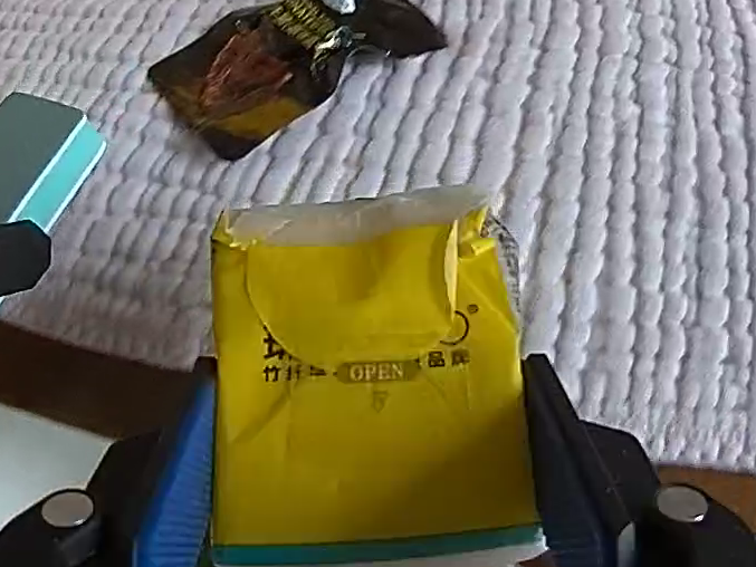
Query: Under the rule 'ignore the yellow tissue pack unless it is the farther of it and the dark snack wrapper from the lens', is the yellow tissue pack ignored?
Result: yes
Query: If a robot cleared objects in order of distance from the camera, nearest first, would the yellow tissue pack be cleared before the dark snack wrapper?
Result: yes
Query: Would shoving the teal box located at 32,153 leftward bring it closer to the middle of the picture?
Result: no
